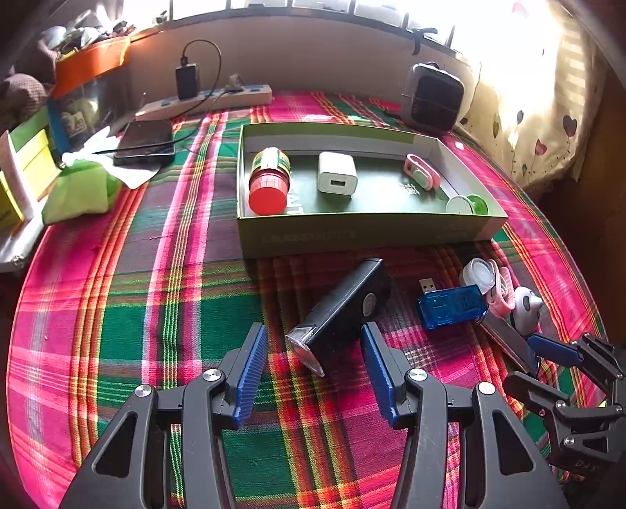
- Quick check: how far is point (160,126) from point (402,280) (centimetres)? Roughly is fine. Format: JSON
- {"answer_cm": 36}
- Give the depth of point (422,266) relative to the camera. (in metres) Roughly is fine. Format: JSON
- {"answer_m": 0.17}
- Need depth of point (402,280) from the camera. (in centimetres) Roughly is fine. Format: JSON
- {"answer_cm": 16}
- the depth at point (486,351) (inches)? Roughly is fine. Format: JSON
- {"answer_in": 5}
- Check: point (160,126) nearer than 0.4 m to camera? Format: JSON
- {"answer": true}
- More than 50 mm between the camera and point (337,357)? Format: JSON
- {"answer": true}
